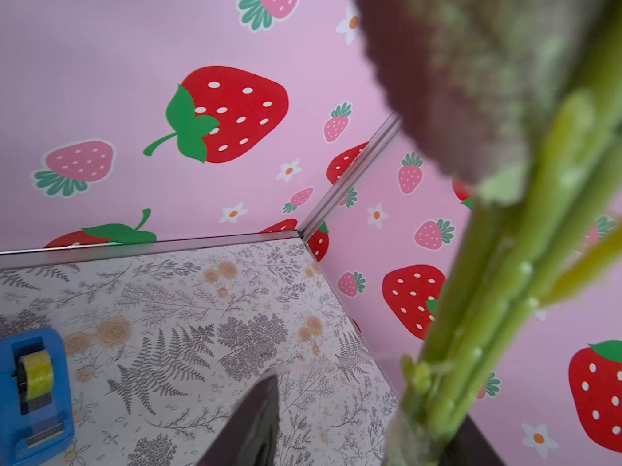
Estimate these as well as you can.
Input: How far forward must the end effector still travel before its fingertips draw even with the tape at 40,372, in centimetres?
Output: 13.7
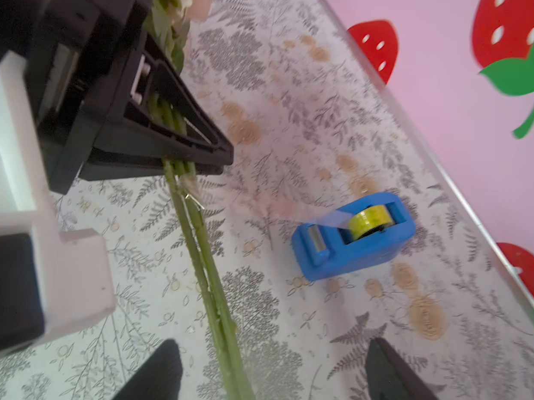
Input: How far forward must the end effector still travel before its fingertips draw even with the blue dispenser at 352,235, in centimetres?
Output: 17.9
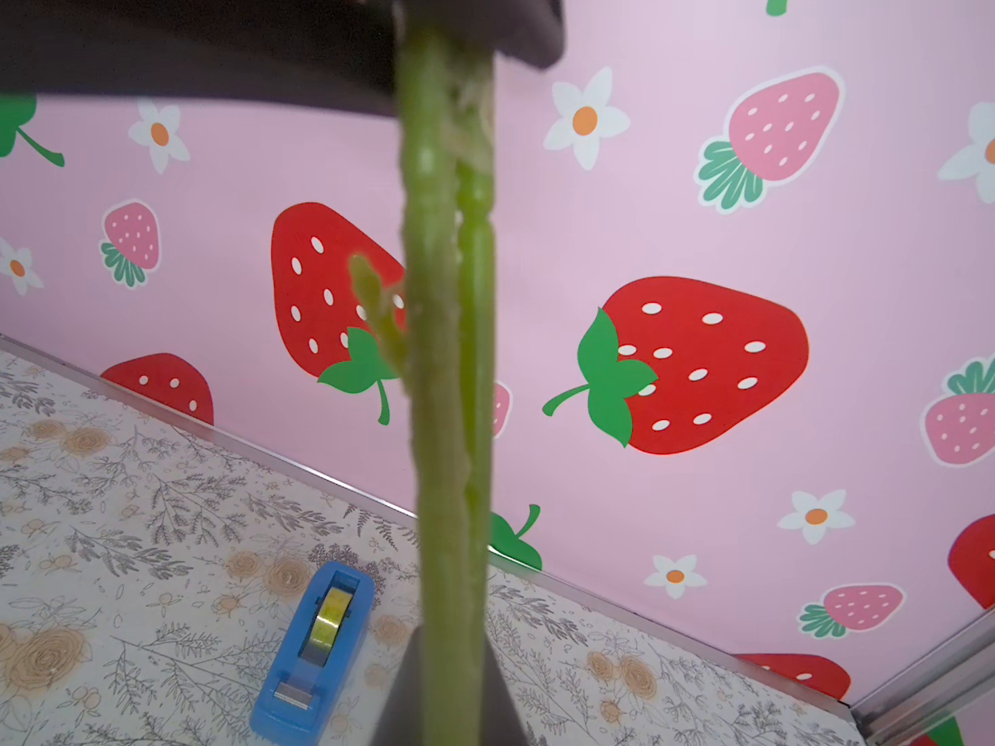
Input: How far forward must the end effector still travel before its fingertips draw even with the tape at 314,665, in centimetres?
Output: 16.2
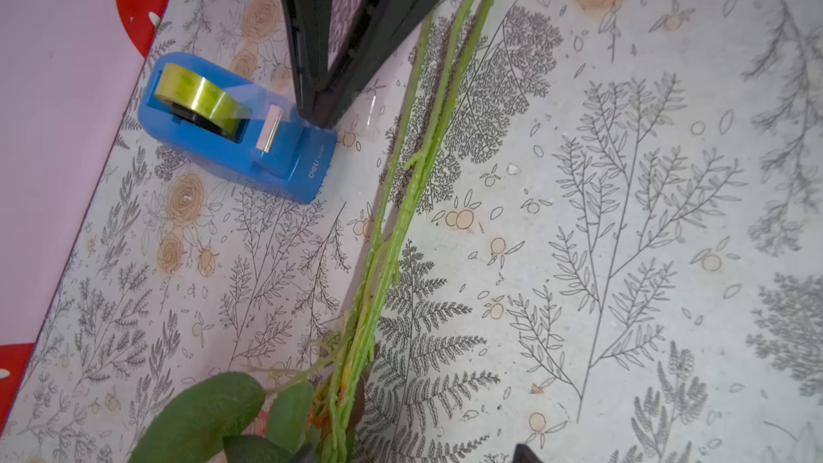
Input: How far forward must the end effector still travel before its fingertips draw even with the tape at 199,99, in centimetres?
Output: 13.7
